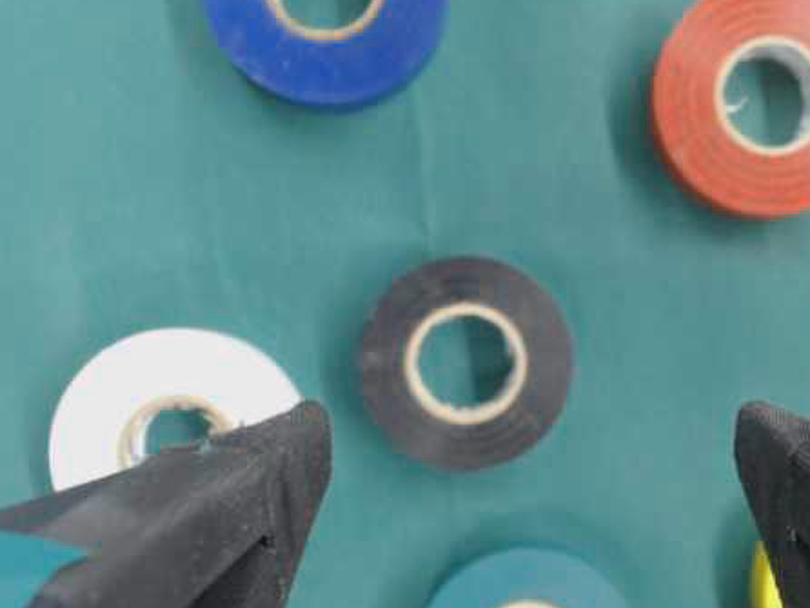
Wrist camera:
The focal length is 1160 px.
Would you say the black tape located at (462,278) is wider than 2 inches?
Yes
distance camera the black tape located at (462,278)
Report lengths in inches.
14.3 inches
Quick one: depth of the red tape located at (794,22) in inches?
14.4 inches
